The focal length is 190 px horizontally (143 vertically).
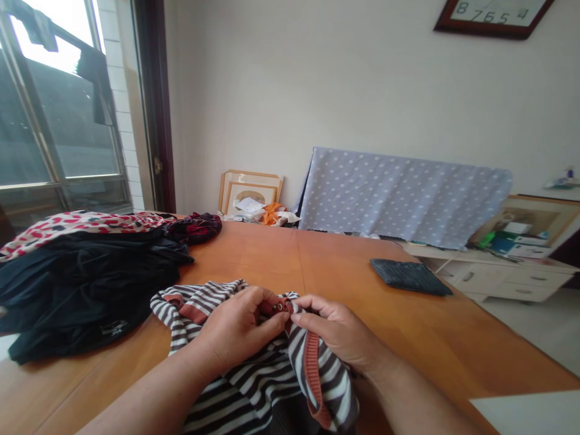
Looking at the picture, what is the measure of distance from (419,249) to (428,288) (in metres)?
1.285

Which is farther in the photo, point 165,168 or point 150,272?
point 165,168

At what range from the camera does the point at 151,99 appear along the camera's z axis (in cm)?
102.2

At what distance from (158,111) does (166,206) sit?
0.790 metres

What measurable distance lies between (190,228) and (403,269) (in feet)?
2.252

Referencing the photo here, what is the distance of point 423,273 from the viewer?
24.03 inches

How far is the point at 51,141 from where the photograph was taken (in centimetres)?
174.3

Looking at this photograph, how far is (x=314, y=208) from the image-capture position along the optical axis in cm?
142.0

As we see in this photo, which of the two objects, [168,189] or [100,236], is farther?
[168,189]

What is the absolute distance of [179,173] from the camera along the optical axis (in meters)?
1.439

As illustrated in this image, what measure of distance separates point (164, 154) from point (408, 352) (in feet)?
5.229

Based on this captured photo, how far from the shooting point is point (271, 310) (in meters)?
0.291

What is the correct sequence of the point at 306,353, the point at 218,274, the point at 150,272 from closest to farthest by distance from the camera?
the point at 306,353, the point at 150,272, the point at 218,274

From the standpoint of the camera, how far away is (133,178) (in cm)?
129.0

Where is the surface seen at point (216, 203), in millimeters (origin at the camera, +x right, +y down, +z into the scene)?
(-628, -152, 1589)

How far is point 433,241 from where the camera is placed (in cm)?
163.9

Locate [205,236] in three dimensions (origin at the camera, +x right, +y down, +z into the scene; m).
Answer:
(-0.297, 0.088, 0.644)

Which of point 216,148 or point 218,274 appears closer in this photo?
point 218,274

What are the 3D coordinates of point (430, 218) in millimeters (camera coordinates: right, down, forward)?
(1011, 16, 1555)

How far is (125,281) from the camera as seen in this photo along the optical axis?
1.058 ft

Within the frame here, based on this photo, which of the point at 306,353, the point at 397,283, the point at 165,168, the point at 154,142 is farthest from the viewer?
the point at 165,168

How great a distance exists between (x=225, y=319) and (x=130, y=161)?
1577mm

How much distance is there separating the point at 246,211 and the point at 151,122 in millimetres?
902
